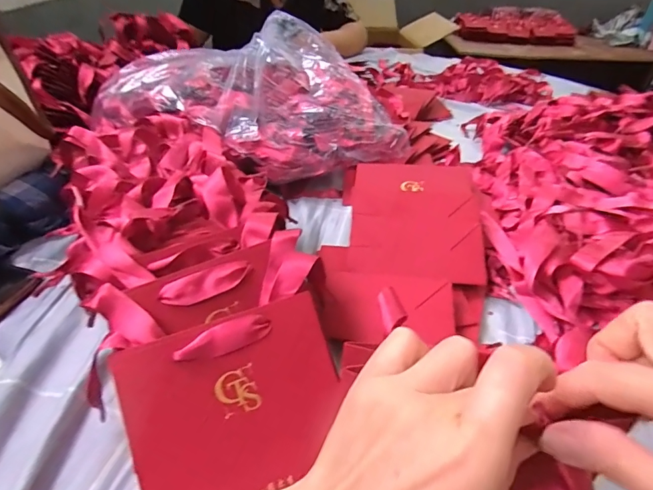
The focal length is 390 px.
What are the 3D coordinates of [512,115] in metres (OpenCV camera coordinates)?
(0.329, -0.229, 0.690)

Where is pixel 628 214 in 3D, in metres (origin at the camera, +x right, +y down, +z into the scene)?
(0.332, -0.034, 0.426)

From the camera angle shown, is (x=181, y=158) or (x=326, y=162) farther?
(x=326, y=162)

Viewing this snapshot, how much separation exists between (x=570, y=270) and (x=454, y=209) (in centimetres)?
12.9

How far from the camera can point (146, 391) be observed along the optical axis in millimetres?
253

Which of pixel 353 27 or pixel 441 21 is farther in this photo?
pixel 441 21

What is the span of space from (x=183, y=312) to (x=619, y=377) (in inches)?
10.01

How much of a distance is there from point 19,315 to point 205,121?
29.5cm

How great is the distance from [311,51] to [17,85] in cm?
37.9

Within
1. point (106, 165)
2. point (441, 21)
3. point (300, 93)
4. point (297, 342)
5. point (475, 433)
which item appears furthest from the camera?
point (441, 21)

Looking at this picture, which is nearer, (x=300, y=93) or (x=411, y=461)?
(x=411, y=461)

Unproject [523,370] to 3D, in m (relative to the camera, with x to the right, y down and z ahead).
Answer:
(0.070, 0.044, 0.137)

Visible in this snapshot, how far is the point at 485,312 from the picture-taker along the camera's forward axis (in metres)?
0.400

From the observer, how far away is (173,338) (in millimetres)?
261

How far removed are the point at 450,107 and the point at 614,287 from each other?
59.6 cm

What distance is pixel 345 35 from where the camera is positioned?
1.208 m

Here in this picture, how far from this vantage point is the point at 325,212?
53.8cm

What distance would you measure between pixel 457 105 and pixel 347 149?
44.1cm

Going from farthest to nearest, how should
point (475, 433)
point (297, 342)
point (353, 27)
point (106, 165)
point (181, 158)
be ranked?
point (353, 27)
point (181, 158)
point (106, 165)
point (297, 342)
point (475, 433)

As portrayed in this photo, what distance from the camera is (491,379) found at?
14.0 cm

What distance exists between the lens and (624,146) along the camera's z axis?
0.531 m

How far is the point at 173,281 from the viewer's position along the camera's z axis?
0.921 feet

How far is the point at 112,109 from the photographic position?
0.552 meters
